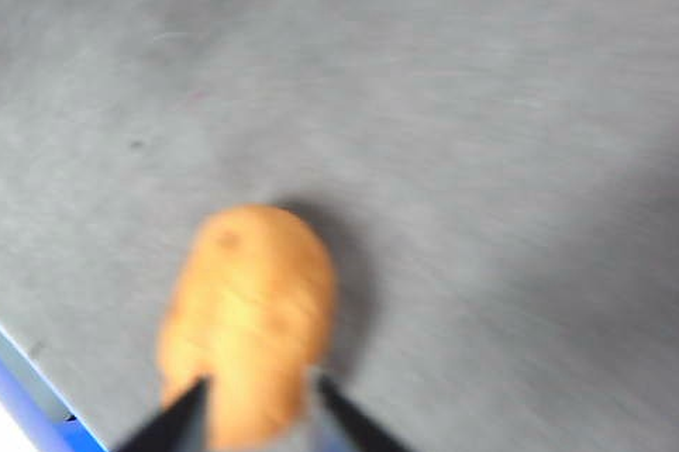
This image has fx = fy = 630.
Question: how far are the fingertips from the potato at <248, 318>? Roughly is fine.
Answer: Something like 8 cm.

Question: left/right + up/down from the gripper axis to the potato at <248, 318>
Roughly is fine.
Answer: Shift 1 cm left and 2 cm down.

